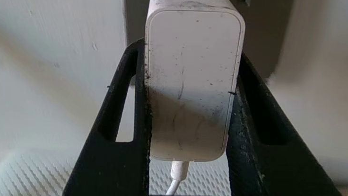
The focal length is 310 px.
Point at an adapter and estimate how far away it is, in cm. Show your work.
Pixel: (195, 73)
Edge pixels: (145, 67), (237, 71)
Size in the image = √((237 - 145)² + (71 - 67)²) = 92 px
Actual size ≈ 2.9 cm
Distance from the camera = focal length · actual size / size in the image = 310 · 2.9 / 92 = 9.8 cm
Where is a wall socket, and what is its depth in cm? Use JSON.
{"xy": [275, 3], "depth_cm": 15.7}
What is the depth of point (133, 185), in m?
0.067
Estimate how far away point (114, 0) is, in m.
0.166
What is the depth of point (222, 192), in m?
0.214
